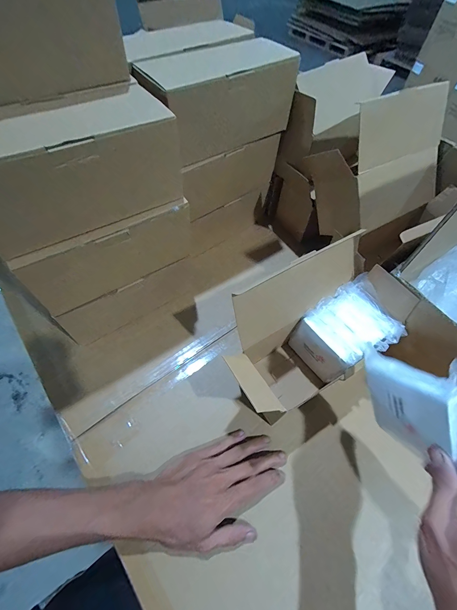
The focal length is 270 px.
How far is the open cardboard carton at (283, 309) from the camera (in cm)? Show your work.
Endpoints: (245, 399), (399, 281)
Actual size ≈ 27.0 cm
Size in pixels = √((399 − 245)² + (399 − 281)²) = 194 px
Distance = focal length × actual size ÷ size in pixels = 270 × 27.0 ÷ 194 = 37.6 cm
